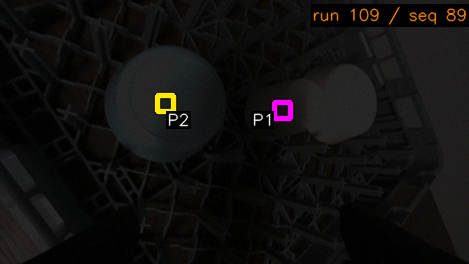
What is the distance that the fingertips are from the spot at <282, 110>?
18.8 cm
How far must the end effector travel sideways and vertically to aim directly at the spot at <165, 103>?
Left: 6.1 cm and up: 0.5 cm
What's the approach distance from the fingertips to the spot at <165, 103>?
12.5 cm
